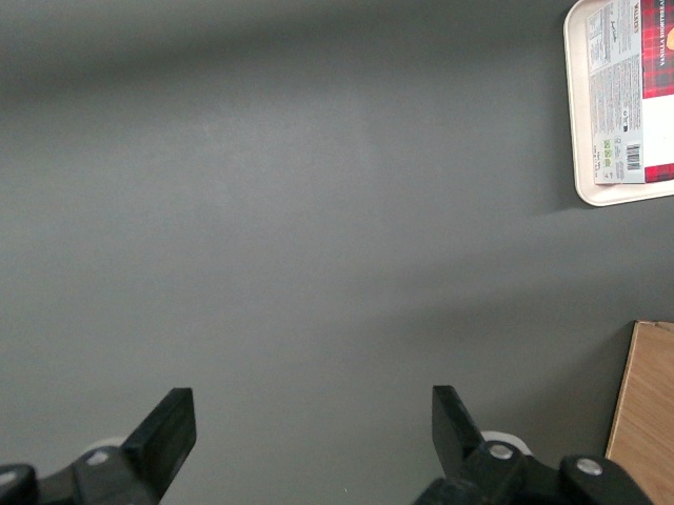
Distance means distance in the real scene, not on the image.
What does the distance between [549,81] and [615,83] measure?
0.080m

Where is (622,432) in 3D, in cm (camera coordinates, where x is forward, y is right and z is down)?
(55.5, 38.7, 23.9)

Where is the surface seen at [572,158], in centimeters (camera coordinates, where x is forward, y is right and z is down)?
(52.3, 29.9, -12.9)

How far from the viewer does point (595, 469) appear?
8.9cm

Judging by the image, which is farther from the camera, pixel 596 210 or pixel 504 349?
pixel 504 349

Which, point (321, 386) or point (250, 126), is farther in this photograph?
point (321, 386)

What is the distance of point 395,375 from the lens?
0.593 metres

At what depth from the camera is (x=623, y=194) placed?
51.7 centimetres

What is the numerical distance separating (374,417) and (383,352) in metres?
0.103

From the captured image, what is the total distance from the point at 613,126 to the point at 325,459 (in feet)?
1.930

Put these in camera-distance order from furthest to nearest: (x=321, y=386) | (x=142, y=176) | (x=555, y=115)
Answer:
1. (x=321, y=386)
2. (x=142, y=176)
3. (x=555, y=115)

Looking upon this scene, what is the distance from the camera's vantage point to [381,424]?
1.996 ft

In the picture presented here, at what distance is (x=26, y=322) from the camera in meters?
0.596

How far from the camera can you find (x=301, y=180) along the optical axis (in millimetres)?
548

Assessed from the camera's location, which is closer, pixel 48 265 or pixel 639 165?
pixel 639 165

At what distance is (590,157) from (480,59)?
18.6cm

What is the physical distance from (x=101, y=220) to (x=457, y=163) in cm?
49.3

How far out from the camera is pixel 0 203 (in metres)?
0.466

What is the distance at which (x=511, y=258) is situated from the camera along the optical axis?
554mm

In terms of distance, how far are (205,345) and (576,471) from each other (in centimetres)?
57.1

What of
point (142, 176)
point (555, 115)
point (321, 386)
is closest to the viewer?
point (555, 115)

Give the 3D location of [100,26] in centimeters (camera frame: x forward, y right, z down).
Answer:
(52.2, -30.8, -29.8)

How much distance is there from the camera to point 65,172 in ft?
1.821
